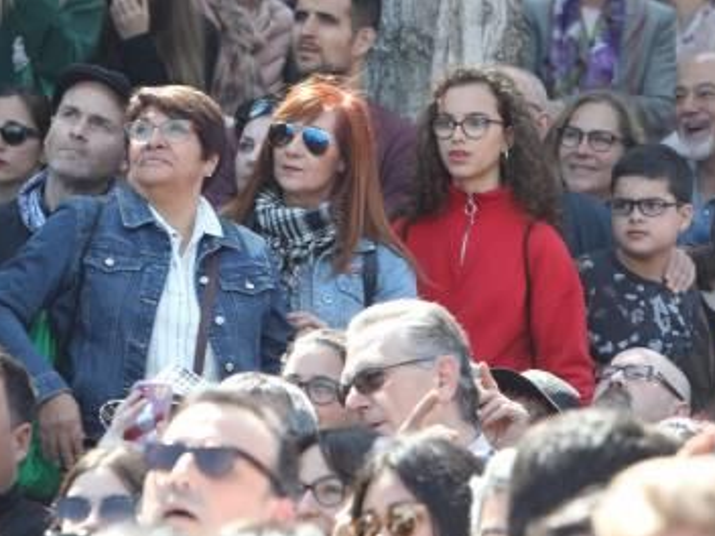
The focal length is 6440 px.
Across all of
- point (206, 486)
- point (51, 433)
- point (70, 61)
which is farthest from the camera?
point (70, 61)

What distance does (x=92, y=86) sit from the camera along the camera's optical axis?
58.3 feet

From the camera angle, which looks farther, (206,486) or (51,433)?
(51,433)

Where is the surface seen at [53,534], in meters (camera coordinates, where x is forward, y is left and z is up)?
(12.62, 0.59, -0.52)

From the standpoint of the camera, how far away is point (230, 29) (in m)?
21.3

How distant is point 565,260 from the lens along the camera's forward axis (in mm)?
17278

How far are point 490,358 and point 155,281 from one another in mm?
1154

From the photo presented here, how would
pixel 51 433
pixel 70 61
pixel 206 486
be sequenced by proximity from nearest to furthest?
pixel 206 486, pixel 51 433, pixel 70 61

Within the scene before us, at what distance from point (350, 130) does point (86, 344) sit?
1.02 meters

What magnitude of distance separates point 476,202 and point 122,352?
59.4 inches

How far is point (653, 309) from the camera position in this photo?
17699mm

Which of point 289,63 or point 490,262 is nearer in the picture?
point 490,262

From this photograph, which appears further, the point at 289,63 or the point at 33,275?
the point at 289,63

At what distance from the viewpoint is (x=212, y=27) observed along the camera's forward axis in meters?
21.2

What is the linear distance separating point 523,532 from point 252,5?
1132 cm

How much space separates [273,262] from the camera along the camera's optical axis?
16.9 metres

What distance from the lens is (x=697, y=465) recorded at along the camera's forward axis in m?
8.66

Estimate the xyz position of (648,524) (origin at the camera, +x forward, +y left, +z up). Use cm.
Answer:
(842, -38, -34)

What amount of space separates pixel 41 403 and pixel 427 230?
1963 millimetres

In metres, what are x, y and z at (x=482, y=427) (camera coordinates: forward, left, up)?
(14.94, -0.29, -0.37)

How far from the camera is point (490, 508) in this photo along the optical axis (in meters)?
11.3

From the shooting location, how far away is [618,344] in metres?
17.6

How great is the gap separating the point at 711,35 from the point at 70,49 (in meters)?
2.75
